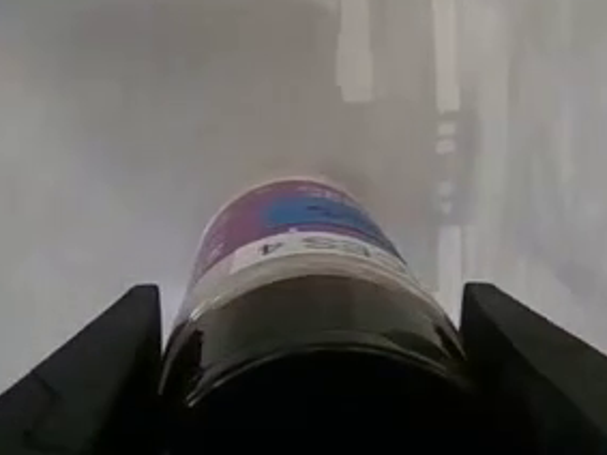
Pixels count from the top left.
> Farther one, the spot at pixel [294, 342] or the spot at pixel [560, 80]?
spot at pixel [560, 80]
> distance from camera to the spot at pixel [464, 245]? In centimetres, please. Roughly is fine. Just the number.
19
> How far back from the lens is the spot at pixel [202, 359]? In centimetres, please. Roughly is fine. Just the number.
8
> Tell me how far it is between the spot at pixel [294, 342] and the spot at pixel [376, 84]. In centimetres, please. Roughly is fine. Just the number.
11
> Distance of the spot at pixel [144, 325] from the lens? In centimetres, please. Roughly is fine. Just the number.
9
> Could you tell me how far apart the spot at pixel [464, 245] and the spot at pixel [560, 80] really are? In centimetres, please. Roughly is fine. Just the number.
5
